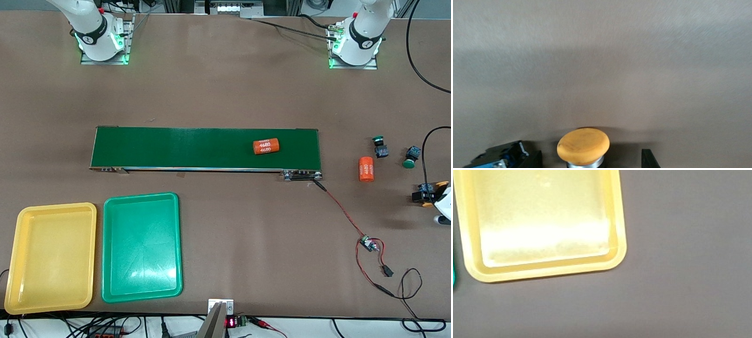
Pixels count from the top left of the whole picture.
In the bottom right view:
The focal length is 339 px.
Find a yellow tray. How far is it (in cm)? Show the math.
Location: (533, 186)
Opposite edges: (454, 187), (619, 170)
Apparent size = √((619 - 454)² + (187 - 170)²) = 166 px
True size ≈ 26.8 cm
Distance from the camera = focal length · true size / apparent size = 339 · 26.8 / 166 = 54.7 cm
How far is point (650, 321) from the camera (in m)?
0.59
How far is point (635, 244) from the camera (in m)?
0.58
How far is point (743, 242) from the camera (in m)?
0.60
